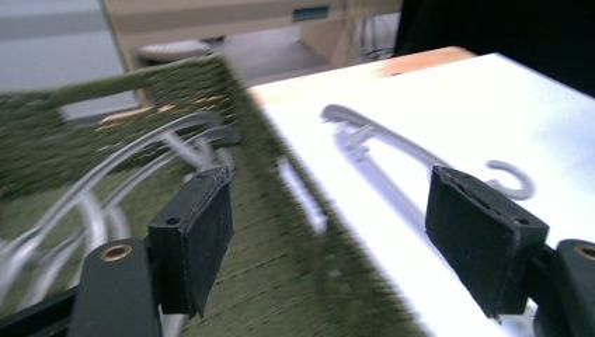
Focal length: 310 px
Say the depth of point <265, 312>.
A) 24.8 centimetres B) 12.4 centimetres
A) 24.8 centimetres
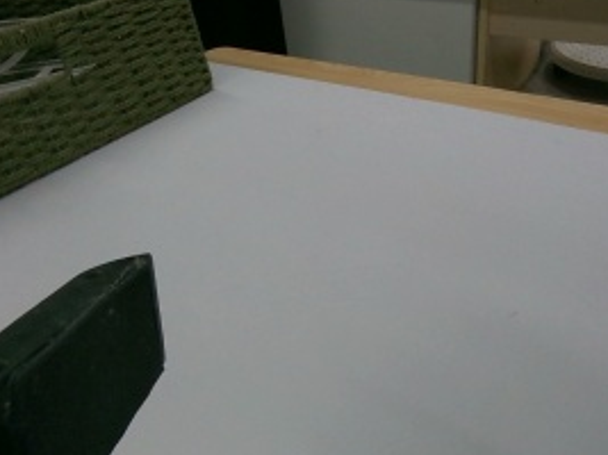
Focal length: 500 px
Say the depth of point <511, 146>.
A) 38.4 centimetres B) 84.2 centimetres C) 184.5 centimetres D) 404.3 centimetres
A) 38.4 centimetres
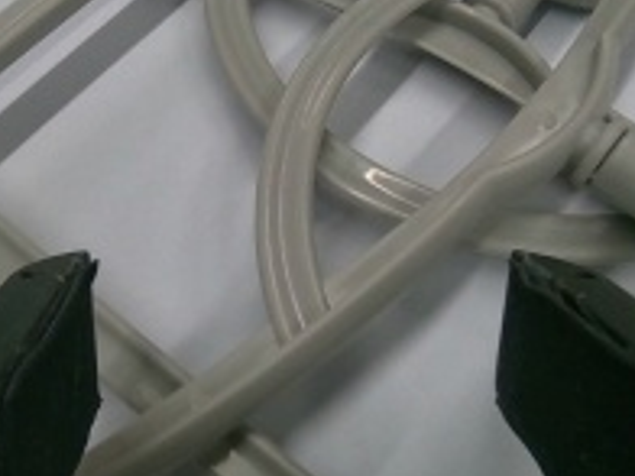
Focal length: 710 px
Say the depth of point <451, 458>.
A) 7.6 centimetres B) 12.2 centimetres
B) 12.2 centimetres
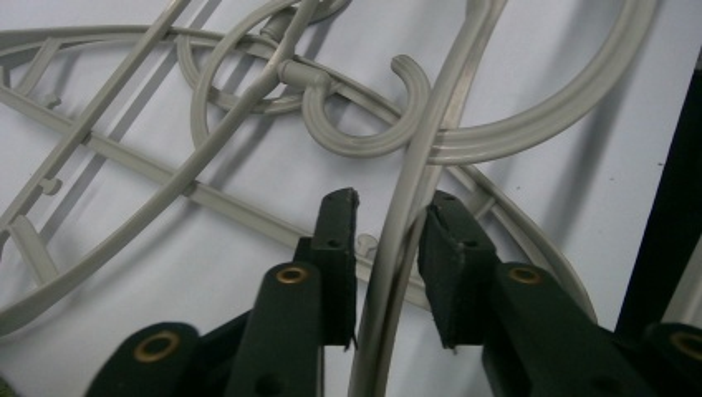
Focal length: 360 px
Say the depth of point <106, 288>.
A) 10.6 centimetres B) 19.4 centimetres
B) 19.4 centimetres
